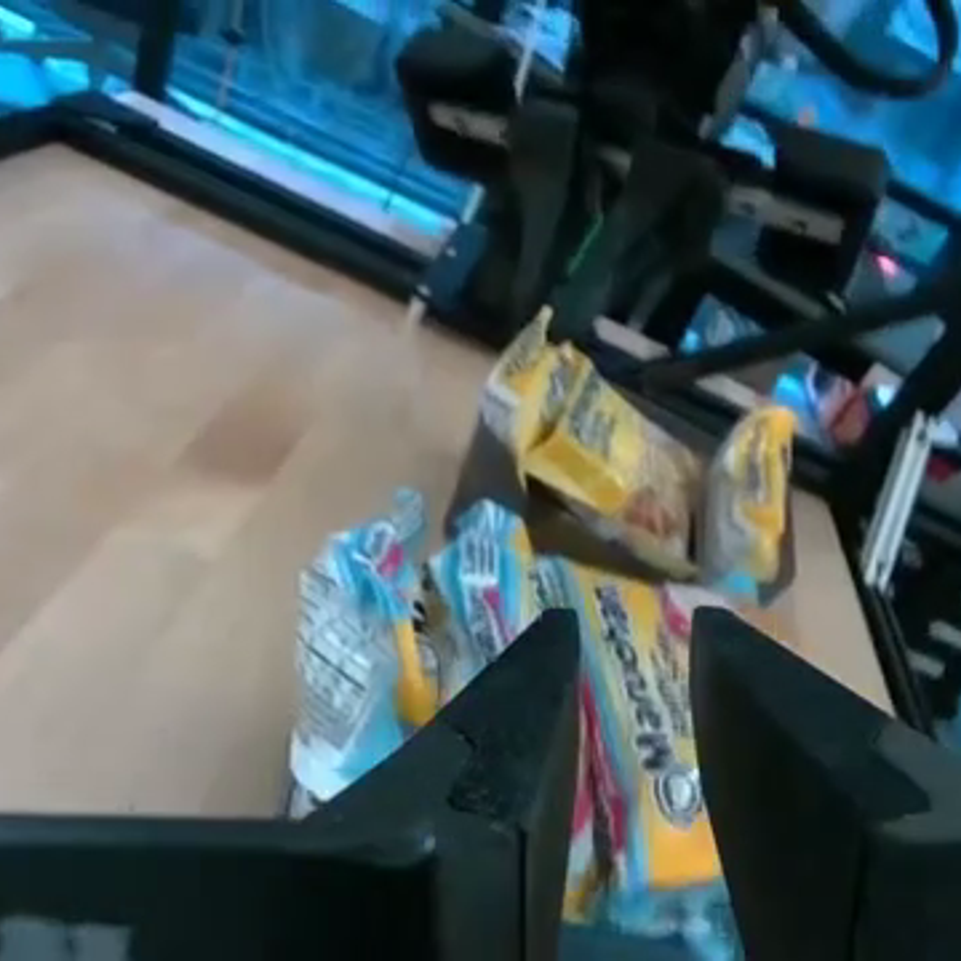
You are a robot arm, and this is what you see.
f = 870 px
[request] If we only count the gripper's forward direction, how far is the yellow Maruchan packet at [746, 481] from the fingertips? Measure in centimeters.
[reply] 37.1 centimeters or so.
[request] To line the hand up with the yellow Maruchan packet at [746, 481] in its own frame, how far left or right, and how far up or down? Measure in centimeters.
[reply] Move the gripper 10.1 centimeters right and 11.0 centimeters down.
